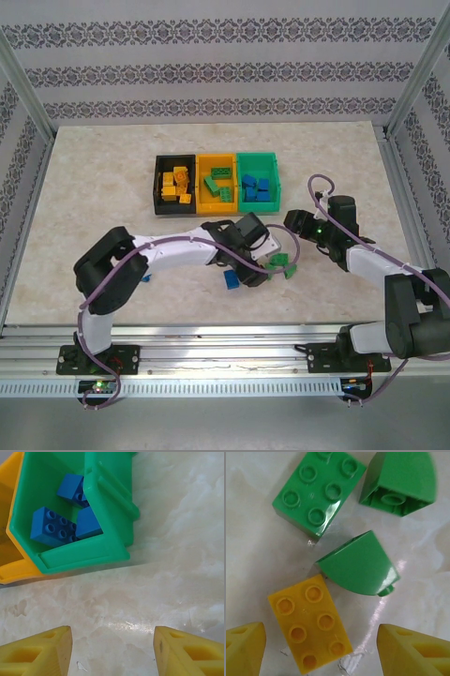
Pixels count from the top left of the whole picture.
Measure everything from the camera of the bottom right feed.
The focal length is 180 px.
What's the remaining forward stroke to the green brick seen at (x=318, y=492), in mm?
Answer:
36 millimetres
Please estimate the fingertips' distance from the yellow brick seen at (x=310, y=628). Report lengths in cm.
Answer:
0.7 centimetres
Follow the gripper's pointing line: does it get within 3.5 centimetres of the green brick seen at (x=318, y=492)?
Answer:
No
